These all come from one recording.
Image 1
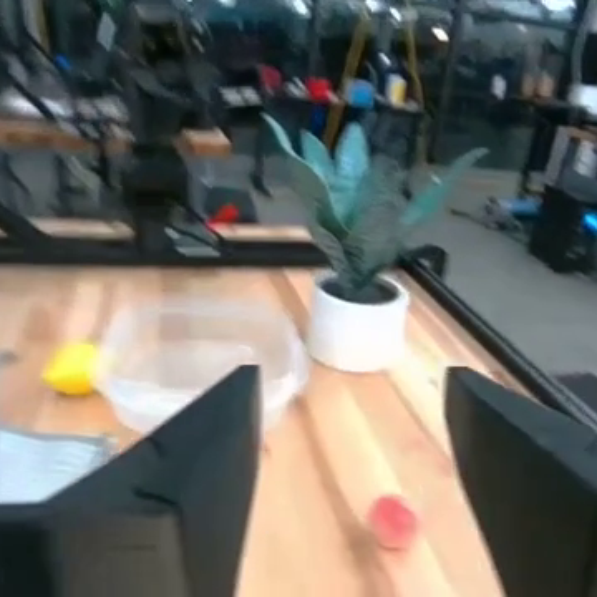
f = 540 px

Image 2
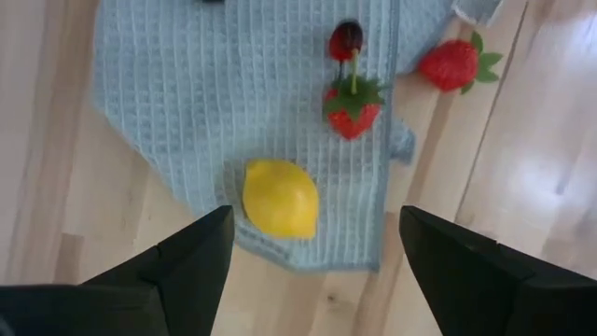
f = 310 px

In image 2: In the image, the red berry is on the right.
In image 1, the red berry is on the right.
